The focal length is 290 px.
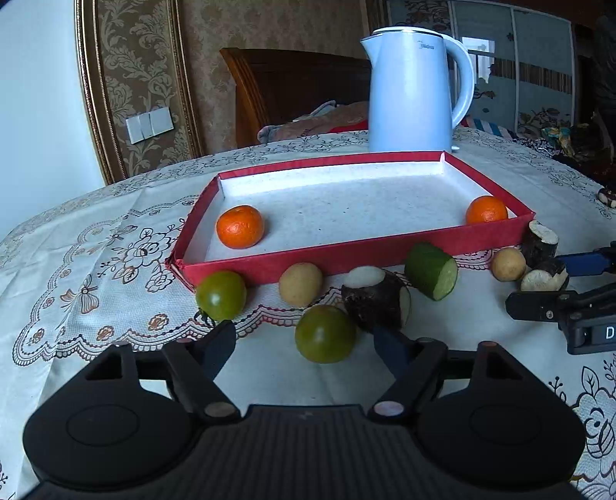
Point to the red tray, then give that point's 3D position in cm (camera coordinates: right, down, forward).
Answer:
(385, 252), at (5.9, -0.3, 20.3)

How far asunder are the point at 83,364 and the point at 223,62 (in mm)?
1270

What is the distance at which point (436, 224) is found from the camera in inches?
10.16

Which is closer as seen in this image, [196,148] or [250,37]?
[196,148]

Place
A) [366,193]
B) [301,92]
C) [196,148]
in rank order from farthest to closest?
[301,92]
[196,148]
[366,193]

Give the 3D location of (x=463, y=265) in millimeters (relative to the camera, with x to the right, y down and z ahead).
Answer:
(129, 7, 208)

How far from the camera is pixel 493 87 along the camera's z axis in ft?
7.721

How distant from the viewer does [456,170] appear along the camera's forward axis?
0.330 meters

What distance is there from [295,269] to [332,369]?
0.224 feet

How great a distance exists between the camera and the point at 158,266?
248 millimetres

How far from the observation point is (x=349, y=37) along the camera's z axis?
72.79 inches

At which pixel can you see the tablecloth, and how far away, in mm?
[96, 277], 239 mm

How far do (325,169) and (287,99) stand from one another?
110.8 cm

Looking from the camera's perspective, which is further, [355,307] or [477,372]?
[355,307]

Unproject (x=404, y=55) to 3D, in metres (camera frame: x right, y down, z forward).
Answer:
(0.148, -0.296, 0.331)

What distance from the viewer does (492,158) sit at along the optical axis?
0.449 m

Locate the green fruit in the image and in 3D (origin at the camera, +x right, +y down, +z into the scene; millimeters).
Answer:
(325, 334), at (11, 39, 142)

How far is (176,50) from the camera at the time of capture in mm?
764

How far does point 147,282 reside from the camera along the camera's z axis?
230mm

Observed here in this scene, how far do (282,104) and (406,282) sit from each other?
4.152ft
